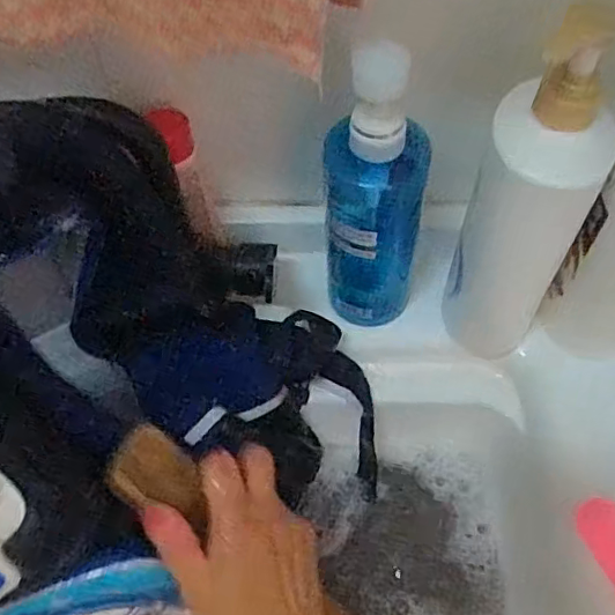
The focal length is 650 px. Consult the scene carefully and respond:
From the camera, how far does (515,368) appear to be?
21.02 inches

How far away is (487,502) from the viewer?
0.550 m

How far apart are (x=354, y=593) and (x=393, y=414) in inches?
5.93

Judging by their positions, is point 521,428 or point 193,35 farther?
point 521,428

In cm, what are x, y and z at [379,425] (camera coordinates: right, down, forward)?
(6.5, 10.6, 57.9)

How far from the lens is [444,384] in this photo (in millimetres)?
558

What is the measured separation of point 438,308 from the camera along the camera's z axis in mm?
545

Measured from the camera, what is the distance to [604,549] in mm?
457

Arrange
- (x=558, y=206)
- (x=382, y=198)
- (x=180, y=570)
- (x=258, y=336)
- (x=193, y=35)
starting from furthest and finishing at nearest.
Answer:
(x=258, y=336)
(x=382, y=198)
(x=558, y=206)
(x=180, y=570)
(x=193, y=35)

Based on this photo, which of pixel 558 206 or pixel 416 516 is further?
pixel 416 516

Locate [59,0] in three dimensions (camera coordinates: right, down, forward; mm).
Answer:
(-119, -148, 311)

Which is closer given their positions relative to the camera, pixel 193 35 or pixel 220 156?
pixel 193 35

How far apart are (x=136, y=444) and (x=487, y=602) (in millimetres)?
332

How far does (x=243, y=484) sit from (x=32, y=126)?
242 mm

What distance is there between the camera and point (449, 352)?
55.2cm

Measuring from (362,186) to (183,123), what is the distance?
135 millimetres

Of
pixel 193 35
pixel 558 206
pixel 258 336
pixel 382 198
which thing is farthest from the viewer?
pixel 258 336

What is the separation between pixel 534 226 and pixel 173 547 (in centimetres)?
30.0

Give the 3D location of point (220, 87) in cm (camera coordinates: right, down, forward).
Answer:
(-6.7, -16.9, 49.6)

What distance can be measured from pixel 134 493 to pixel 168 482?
0.063 ft

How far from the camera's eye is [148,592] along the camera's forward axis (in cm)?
39.8

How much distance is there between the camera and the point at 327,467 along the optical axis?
56.3cm

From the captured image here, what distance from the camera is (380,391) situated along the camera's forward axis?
571 mm
